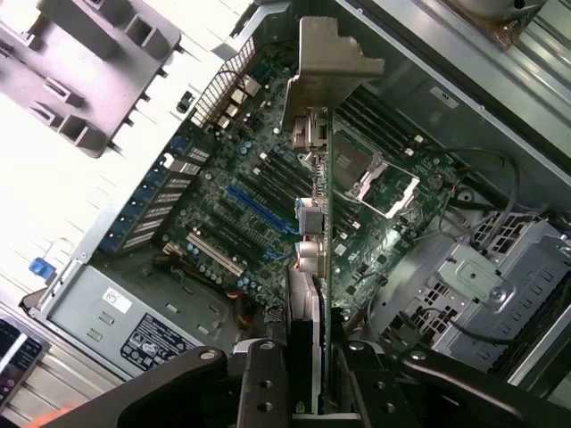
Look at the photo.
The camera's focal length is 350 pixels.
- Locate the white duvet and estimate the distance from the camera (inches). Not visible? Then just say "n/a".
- n/a
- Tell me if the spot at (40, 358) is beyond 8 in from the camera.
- yes
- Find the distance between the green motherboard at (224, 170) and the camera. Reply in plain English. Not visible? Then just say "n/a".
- About 18.3 in.
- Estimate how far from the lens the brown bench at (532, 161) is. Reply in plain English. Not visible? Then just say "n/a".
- n/a
